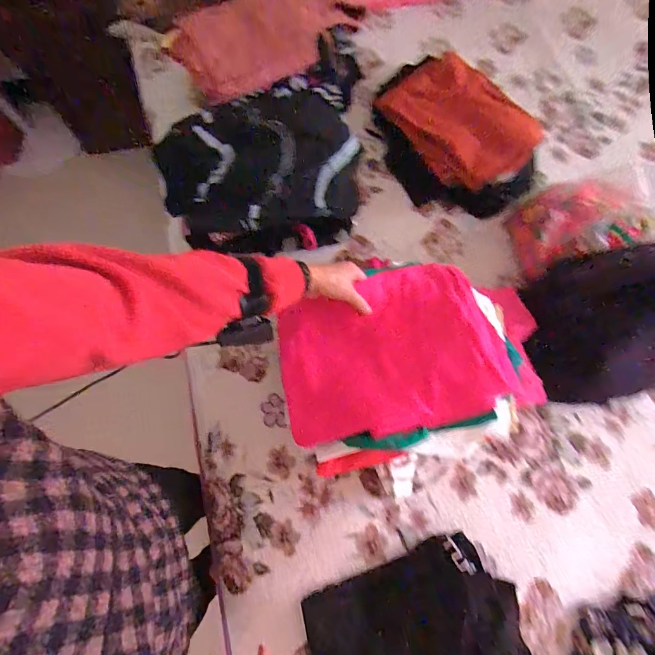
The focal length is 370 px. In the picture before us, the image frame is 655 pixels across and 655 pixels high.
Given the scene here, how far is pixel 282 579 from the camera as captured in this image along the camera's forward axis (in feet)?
1.92

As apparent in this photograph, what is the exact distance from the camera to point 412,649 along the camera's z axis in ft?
1.76

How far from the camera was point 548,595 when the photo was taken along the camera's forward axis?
0.58 m

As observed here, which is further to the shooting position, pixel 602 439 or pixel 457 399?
pixel 602 439

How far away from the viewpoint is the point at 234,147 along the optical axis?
25.71 inches

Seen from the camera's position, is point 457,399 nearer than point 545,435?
Yes

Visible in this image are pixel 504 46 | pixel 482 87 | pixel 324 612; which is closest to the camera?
pixel 324 612

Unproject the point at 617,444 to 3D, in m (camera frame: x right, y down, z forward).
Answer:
(0.514, 0.207, 0.656)

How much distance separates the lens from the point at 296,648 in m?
0.56

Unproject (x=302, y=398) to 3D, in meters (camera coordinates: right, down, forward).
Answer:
(-0.035, 0.098, 0.512)

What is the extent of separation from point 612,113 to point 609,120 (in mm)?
17

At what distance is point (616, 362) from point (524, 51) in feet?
2.61

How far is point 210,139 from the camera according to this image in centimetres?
65.8

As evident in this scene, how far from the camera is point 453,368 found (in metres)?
0.52

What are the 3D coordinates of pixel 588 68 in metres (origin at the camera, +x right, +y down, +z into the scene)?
(0.623, -0.619, 0.886)

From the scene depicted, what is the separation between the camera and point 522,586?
1.917 ft

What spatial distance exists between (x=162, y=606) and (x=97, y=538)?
0.17 meters

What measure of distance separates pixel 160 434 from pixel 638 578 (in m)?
0.92

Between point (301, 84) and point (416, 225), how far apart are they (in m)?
0.38

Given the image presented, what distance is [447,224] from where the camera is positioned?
30.54 inches

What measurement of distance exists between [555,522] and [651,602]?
162 millimetres

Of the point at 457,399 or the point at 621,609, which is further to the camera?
the point at 621,609

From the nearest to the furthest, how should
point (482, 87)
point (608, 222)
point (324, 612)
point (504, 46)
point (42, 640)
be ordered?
point (42, 640) → point (324, 612) → point (608, 222) → point (482, 87) → point (504, 46)
